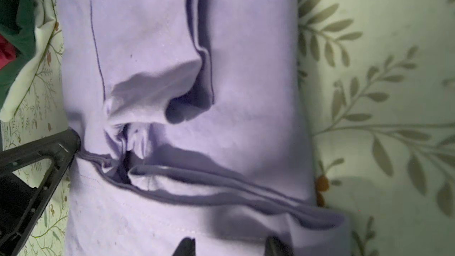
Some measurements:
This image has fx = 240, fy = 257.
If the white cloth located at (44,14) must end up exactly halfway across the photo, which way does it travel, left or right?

Right.

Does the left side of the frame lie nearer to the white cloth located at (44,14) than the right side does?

Yes.

